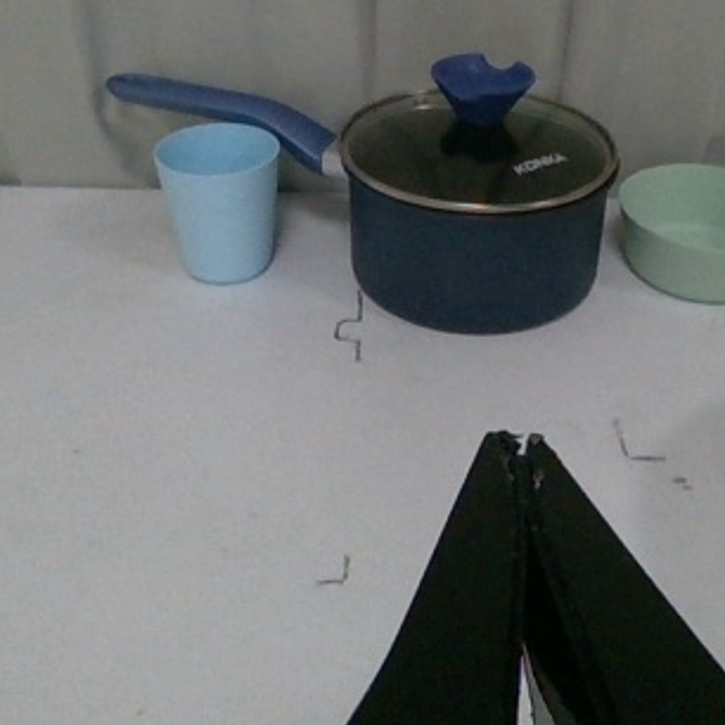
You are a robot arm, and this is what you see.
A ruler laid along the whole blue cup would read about 10.5 cm.
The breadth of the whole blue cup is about 6.7 cm.
